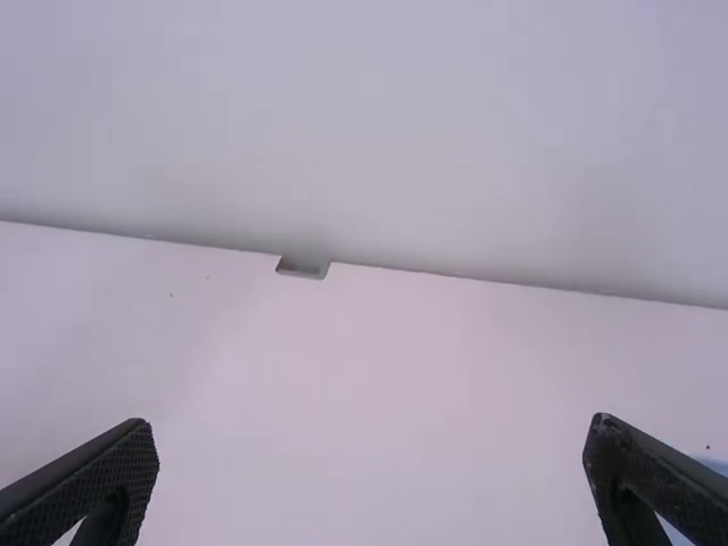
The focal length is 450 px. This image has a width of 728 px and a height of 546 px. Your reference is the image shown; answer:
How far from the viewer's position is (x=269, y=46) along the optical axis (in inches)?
16.10

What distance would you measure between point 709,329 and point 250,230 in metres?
0.529

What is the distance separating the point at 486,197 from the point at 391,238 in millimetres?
123

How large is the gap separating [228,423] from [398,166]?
0.303m

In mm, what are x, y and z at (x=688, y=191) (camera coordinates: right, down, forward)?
(297, -80, 405)

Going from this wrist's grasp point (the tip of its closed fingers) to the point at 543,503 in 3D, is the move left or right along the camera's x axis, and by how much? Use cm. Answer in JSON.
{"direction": "right", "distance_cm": 13.8}

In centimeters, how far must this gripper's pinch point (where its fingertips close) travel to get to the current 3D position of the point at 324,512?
29.9

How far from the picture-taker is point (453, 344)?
0.458 metres

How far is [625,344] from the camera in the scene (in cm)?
44.3

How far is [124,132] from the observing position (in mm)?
523

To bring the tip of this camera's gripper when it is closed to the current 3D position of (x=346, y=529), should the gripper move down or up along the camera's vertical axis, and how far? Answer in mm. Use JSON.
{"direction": "down", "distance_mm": 159}

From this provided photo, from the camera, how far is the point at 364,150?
46.1 centimetres

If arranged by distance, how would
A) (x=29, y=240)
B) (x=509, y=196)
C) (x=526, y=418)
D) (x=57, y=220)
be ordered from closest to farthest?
(x=526, y=418) < (x=509, y=196) < (x=29, y=240) < (x=57, y=220)

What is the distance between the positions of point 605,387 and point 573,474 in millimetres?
95

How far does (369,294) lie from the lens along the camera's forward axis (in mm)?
515

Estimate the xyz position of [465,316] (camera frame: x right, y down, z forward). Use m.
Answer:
(0.108, 0.041, 0.481)

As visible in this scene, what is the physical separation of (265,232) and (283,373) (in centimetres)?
21.1

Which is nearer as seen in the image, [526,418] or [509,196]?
[526,418]

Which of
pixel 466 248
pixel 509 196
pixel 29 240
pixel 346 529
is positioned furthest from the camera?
pixel 29 240

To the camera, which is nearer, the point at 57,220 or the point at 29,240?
the point at 29,240

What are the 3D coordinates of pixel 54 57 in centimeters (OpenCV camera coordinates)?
(-33.4, -23.7, 47.4)

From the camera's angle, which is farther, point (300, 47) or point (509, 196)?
point (509, 196)

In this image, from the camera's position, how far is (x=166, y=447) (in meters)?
0.397

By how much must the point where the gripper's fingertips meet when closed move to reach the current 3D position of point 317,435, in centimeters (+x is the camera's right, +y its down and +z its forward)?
(-4.3, 10.5, 30.2)

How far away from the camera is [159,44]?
434 millimetres

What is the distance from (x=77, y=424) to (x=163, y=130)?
323mm

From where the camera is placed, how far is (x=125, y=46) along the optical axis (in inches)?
17.49
